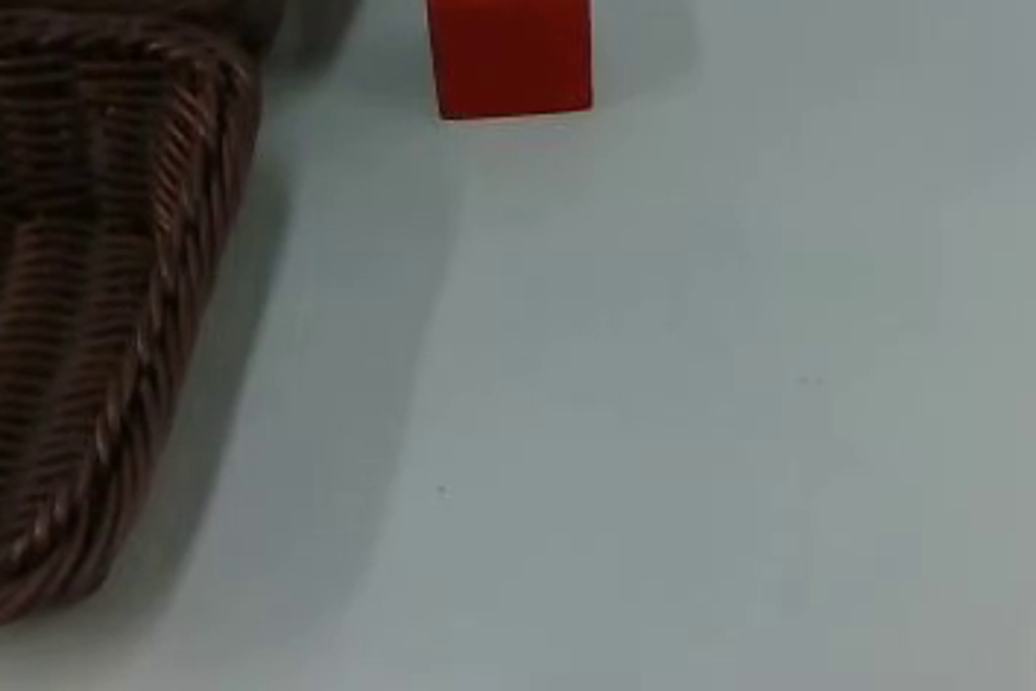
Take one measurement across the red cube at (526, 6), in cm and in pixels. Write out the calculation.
Physical size ≈ 4.9 cm
Edges: (427, 13), (588, 3)
Apparent size = √((588 - 427)² + (13 - 3)²) = 161 px
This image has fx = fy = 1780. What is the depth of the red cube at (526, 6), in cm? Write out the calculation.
Depth = focal length × physical size / apparent size = 1780 × 4.9 / 161 = 54.2 cm
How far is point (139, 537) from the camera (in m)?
0.473
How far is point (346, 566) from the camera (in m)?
0.465
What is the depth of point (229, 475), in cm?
48.5
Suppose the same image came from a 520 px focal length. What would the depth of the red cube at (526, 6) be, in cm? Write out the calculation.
Depth = focal length × physical size / apparent size = 520 × 4.9 / 161 = 15.8 cm
